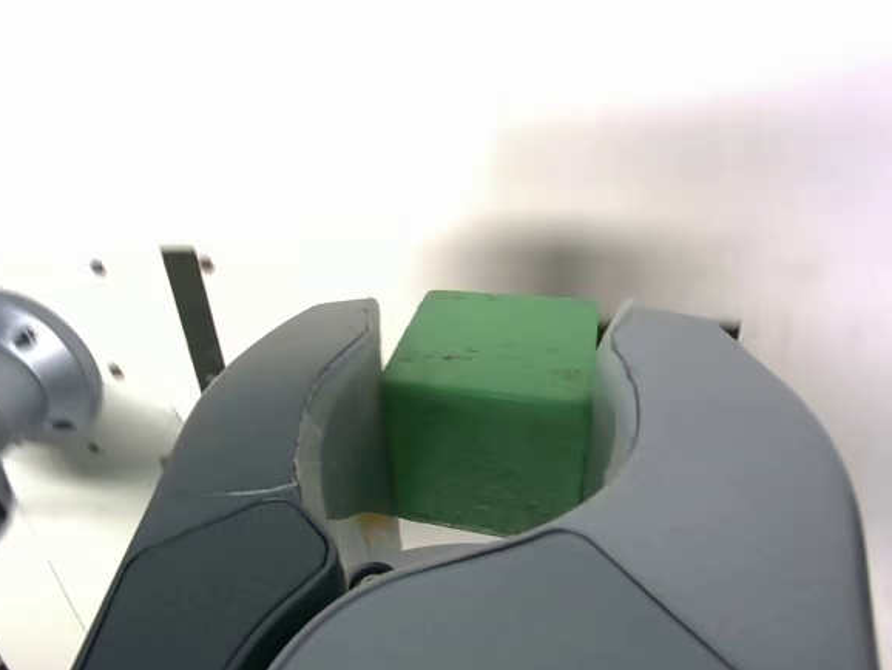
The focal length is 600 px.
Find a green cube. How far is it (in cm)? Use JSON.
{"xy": [488, 374], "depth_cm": 11.6}
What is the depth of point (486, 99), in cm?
25.3
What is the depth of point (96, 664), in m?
0.06
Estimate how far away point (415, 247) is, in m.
0.29
